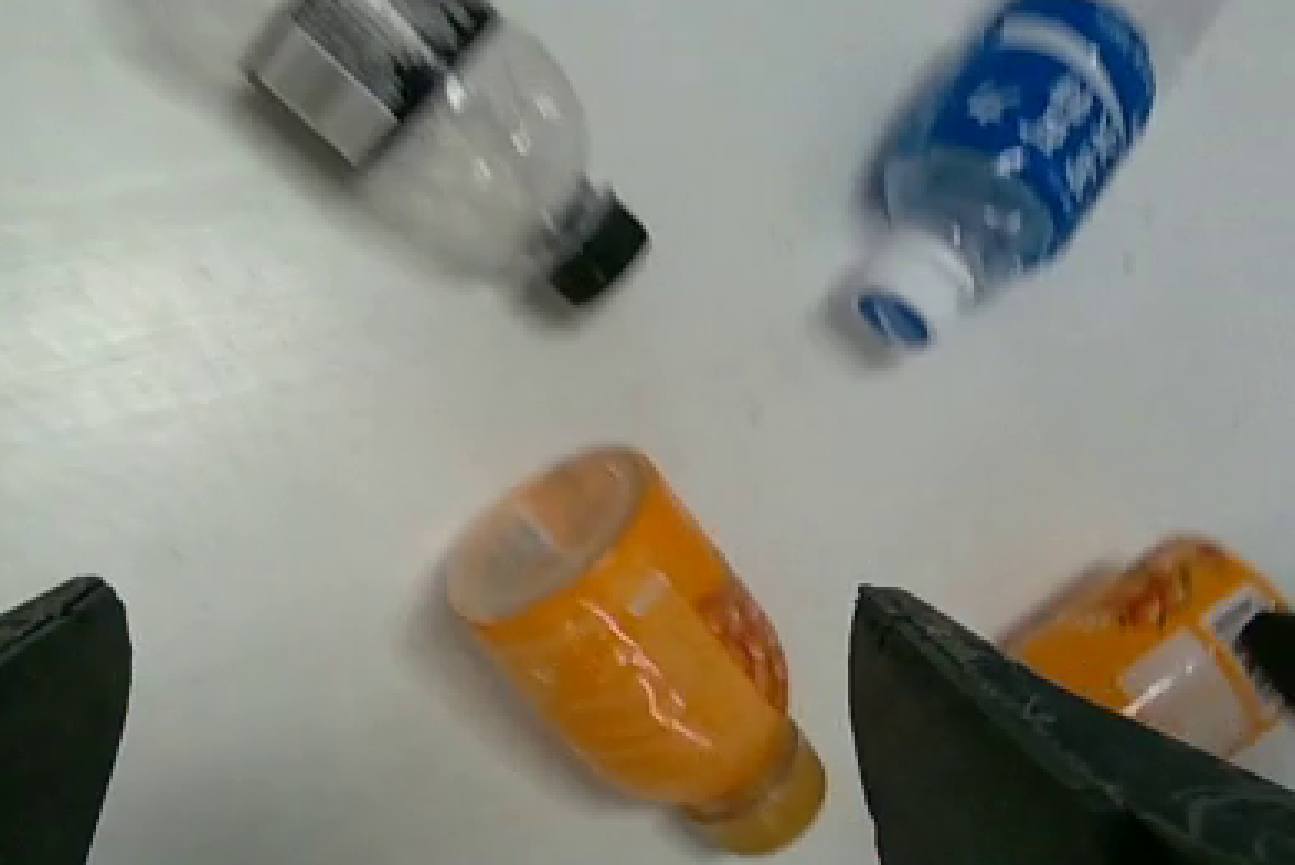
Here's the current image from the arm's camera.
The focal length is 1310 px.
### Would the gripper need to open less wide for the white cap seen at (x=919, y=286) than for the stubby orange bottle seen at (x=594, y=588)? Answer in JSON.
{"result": "yes"}

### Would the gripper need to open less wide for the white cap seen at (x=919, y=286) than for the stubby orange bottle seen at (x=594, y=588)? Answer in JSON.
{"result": "yes"}

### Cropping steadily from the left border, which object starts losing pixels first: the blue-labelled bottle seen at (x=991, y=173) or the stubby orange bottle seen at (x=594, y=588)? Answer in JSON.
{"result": "the stubby orange bottle"}

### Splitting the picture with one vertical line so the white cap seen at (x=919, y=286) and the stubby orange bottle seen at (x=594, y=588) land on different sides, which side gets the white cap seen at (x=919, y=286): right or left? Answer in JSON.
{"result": "right"}

